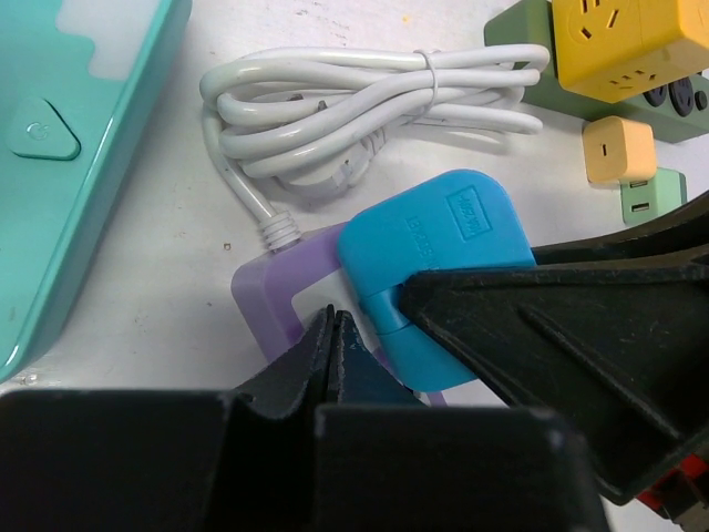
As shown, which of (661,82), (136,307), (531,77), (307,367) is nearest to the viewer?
(307,367)

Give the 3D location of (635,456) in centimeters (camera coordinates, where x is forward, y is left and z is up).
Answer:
(11.1, -7.3, -4.9)

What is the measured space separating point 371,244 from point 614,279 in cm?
6.8

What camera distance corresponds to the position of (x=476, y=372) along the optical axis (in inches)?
5.01

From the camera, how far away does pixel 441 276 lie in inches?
5.07

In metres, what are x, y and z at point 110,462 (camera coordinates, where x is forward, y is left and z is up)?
(0.031, 0.017, -0.014)

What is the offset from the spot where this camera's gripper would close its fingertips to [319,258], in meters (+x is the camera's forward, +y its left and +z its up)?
(0.000, 0.006, 0.021)

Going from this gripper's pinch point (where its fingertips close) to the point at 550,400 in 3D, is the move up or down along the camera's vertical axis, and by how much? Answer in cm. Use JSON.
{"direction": "down", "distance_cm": 1.9}

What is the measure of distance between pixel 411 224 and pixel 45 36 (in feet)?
0.349

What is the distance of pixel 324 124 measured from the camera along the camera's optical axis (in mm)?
154

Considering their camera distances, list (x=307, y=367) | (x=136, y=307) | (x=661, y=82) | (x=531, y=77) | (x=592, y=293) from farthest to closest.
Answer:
(x=661, y=82) > (x=531, y=77) > (x=136, y=307) > (x=592, y=293) > (x=307, y=367)

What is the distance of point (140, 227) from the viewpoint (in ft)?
0.493

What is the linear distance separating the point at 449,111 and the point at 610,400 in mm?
133

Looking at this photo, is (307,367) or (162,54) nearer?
(307,367)

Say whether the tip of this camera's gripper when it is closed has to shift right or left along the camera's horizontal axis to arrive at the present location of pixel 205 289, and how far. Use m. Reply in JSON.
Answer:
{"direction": "left", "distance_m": 0.049}

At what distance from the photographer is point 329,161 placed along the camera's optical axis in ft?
0.538

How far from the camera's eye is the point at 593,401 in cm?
11.6

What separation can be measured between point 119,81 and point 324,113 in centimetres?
6.7

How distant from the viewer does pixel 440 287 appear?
0.129 meters

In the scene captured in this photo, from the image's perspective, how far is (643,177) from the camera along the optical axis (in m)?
0.293

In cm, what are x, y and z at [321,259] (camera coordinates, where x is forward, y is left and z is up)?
(15.0, 1.1, 0.3)

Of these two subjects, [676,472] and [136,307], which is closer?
[676,472]

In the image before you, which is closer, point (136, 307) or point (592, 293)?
point (592, 293)

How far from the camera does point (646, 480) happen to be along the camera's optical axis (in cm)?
11.0

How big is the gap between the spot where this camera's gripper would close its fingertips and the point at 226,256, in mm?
50

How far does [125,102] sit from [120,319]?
0.237 ft

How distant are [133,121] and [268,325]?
7.5 cm
